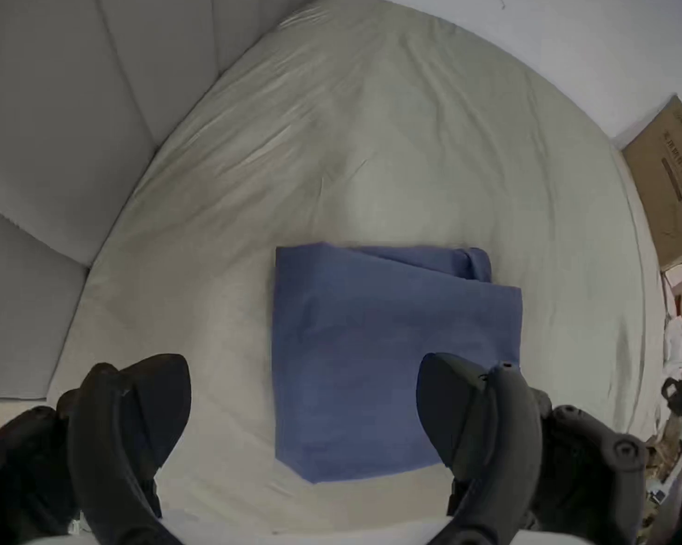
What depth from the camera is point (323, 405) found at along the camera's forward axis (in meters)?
0.205

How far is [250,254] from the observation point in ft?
0.759

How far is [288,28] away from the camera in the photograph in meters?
0.367

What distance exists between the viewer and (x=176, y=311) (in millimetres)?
203

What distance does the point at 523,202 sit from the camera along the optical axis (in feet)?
1.068

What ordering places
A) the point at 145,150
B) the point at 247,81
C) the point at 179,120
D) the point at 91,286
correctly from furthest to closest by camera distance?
the point at 247,81 > the point at 179,120 > the point at 145,150 > the point at 91,286

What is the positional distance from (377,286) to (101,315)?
0.890ft

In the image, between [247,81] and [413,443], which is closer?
[413,443]

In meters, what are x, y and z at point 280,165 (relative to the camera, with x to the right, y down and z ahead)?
(-0.063, -0.114, 0.261)

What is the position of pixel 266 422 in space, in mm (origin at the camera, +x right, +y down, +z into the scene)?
(-58, 128, 197)

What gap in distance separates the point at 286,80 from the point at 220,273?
11.53 inches

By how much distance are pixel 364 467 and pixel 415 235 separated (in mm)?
229

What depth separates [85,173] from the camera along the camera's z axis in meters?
0.144

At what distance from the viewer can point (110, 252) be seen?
201 millimetres

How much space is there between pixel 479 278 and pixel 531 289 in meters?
0.098

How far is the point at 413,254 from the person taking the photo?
10.26 inches

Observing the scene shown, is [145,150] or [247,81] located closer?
[145,150]

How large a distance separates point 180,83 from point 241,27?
16.4 cm

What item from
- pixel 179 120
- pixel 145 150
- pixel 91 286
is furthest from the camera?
pixel 179 120

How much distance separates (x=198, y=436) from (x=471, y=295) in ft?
0.947

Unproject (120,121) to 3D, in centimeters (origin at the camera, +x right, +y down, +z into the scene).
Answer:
(-20.3, -13.8, 15.8)

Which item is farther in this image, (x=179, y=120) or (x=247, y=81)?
(x=247, y=81)

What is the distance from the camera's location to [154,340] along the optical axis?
19.2 centimetres
